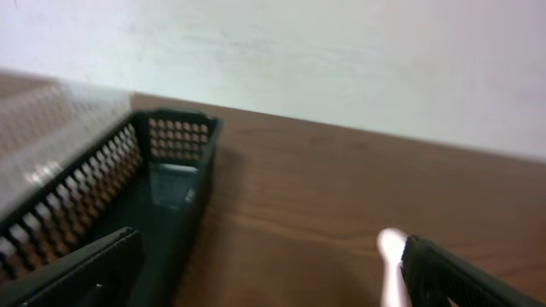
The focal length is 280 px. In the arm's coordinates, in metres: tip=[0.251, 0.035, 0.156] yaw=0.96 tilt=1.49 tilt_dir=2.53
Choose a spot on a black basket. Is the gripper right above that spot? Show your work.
Black basket: at (135, 183)
Spot straight below the gripper: below the image
Gap right in the image ≈ -0.178 m
Gap up in the image ≈ 0.233 m
Image right, in the arm's axes = (cos(yaw), sin(yaw)) = (cos(0.96), sin(0.96)) = (0.574, 0.819)
Image up, in the arm's axes = (-sin(yaw), cos(yaw)) = (-0.819, 0.574)
Move = gap right × image right + gap up × image up = -0.178 × (0.574, 0.819) + 0.233 × (-0.819, 0.574) = (-0.293, -0.012) m
Goal = tip + move = (0.251, 0.035) + (-0.293, -0.012) = (-0.042, 0.023) m
Distance to move = √((-0.293)² + (-0.012)²) = 0.293 m
Lined up (within 0.02 m)? 0.293 ≥ 0.02, so no
